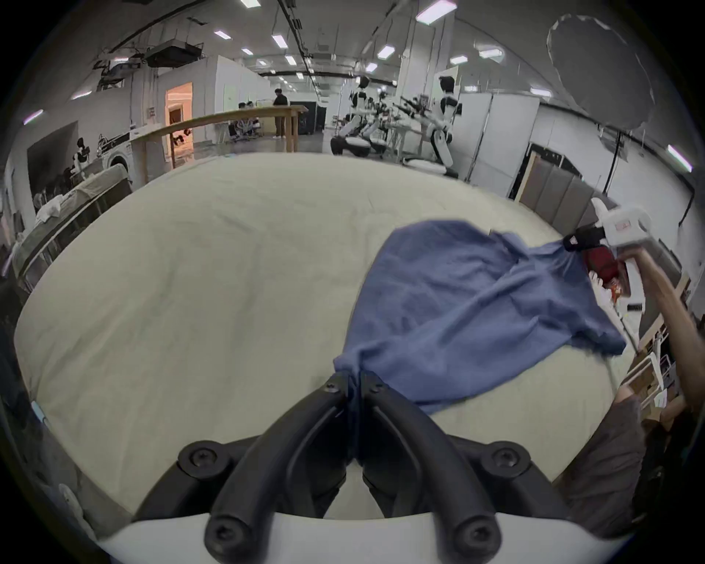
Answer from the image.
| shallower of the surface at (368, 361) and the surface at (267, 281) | The surface at (368, 361) |
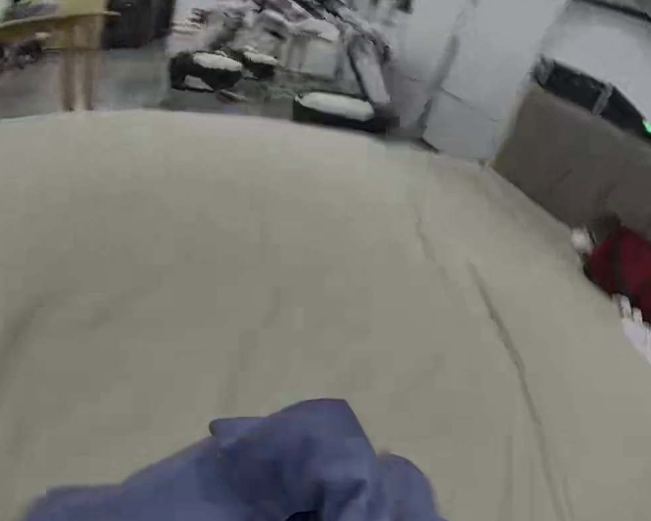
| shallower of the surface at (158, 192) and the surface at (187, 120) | The surface at (158, 192) |
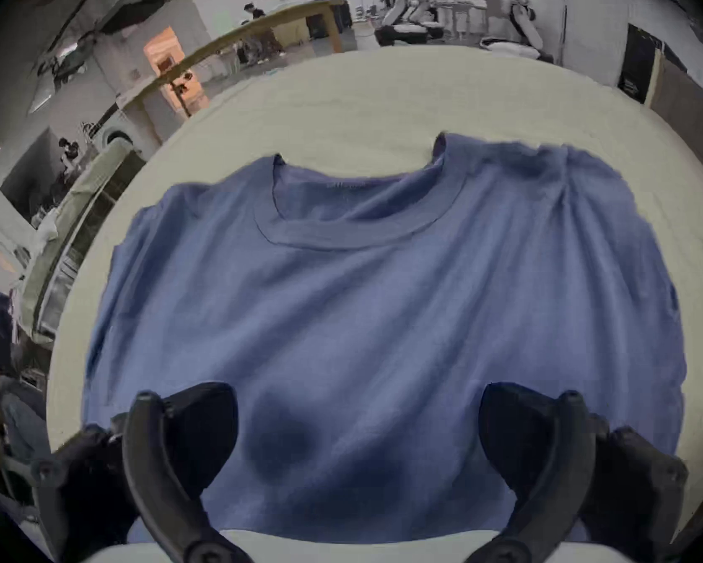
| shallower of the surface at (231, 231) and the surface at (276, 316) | The surface at (276, 316) |
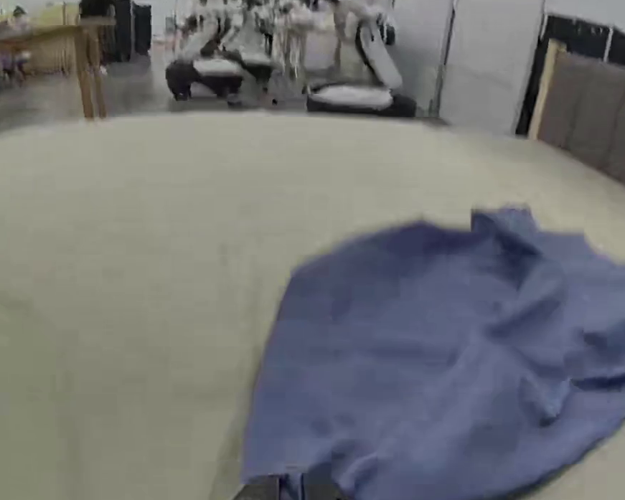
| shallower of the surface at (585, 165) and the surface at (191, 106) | The surface at (585, 165) |
